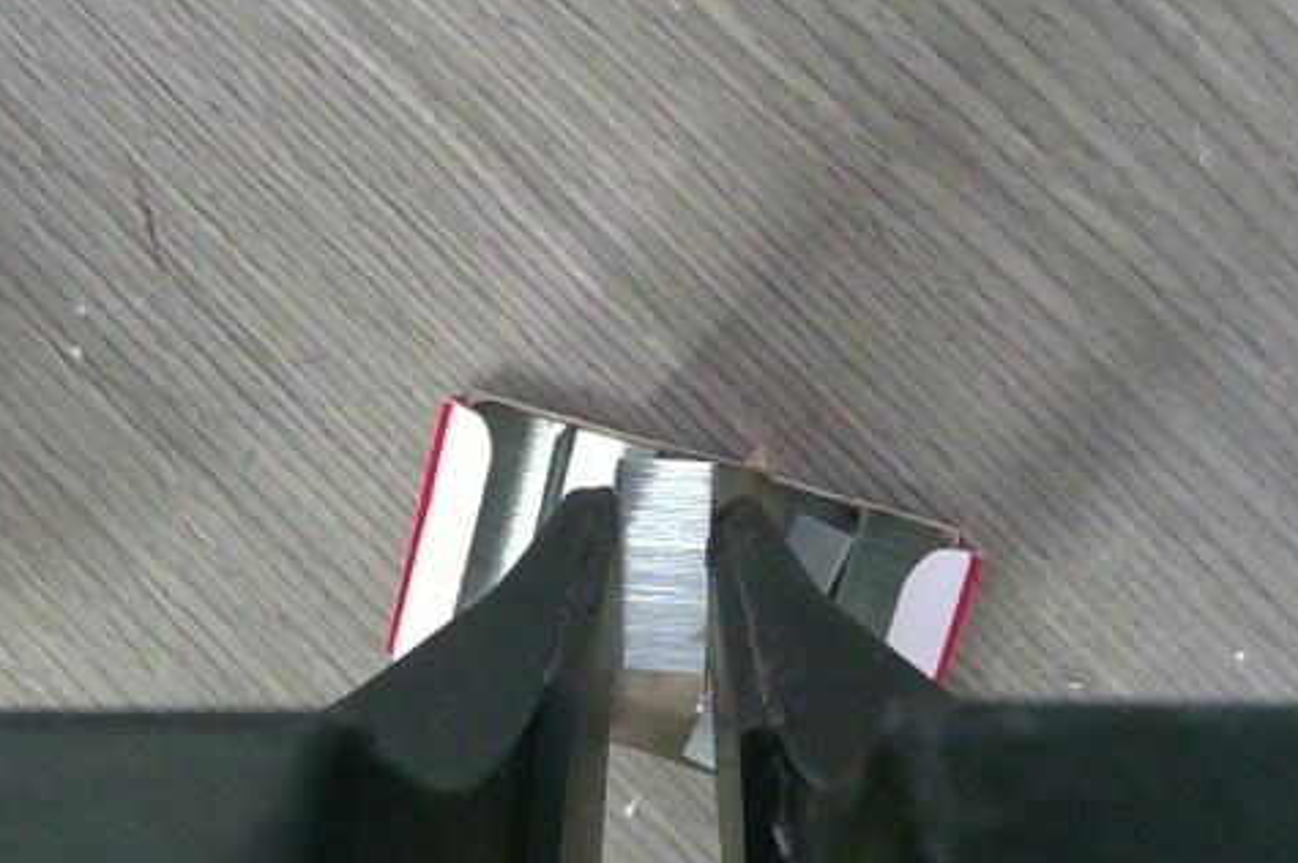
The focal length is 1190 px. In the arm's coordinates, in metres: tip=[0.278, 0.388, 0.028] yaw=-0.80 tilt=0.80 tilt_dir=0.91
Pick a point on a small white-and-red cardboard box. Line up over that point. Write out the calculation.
Small white-and-red cardboard box: pixel (894, 566)
Going straight down, the gripper lands at: (663, 514)
Gap right in the picture ≈ 0.030 m
Gap up in the picture ≈ -0.007 m
Picture right, in the arm's axes = (cos(yaw), sin(yaw)) = (cos(-0.80), sin(-0.80)) = (0.697, -0.717)
Picture up, in the arm's axes = (-sin(yaw), cos(yaw)) = (0.717, 0.697)
Move = gap right × picture right + gap up × picture up = 0.030 × (0.697, -0.717) + (-0.007) × (0.717, 0.697) = (0.016, -0.026) m
Target = tip + move = (0.278, 0.388) + (0.016, -0.026) = (0.294, 0.362) m
Distance to move = √(0.016² + (-0.026)²) = 0.031 m
Already lined up (within 0.02 m)? 0.031 ≥ 0.02, so no
